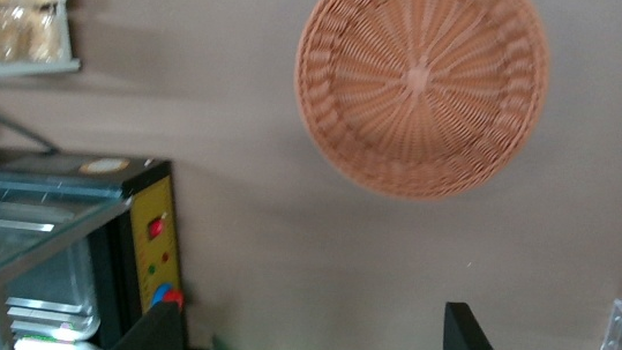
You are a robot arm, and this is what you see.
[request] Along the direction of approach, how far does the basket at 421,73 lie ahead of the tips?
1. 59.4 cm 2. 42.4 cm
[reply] 2
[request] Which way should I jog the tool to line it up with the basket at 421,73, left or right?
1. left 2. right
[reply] 2
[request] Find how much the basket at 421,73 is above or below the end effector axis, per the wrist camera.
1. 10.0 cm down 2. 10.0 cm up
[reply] 2
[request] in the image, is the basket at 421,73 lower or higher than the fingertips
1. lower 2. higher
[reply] 2
